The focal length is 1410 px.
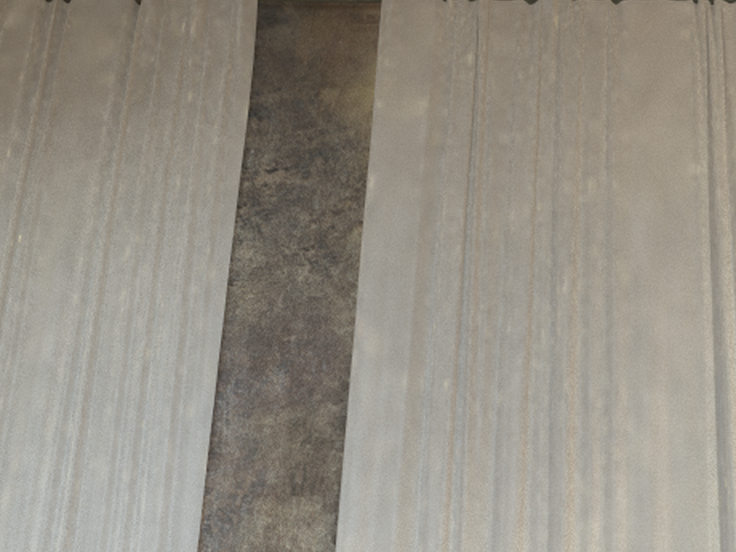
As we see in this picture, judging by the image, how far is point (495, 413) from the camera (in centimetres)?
962

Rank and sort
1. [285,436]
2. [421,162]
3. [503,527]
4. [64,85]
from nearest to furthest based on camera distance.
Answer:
[503,527] → [285,436] → [421,162] → [64,85]

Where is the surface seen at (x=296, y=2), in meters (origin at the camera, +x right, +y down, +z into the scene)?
(-0.55, -2.18, 11.72)

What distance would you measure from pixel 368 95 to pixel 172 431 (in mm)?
3170

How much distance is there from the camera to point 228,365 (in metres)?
10.1

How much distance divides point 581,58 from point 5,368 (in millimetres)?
4868

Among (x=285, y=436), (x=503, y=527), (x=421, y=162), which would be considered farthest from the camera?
(x=421, y=162)

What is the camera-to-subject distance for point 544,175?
10.5 m

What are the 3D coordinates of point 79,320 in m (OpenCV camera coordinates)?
(-2.03, 0.33, 10.22)

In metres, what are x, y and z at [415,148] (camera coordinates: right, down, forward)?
(0.36, -0.95, 10.71)

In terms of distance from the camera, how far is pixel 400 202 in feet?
34.4

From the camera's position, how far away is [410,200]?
10.5 meters

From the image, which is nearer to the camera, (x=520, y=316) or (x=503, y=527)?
(x=503, y=527)

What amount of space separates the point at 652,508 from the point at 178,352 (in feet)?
11.4

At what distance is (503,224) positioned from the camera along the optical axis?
1034 cm

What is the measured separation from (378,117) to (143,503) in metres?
3.43

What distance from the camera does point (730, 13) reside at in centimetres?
1109

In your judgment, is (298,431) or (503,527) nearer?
(503,527)

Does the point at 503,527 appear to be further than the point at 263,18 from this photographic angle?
No

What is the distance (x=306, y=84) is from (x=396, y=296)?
7.02 feet

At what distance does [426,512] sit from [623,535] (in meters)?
1.32

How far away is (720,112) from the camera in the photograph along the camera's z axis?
10.6 metres

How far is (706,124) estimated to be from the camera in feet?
34.8
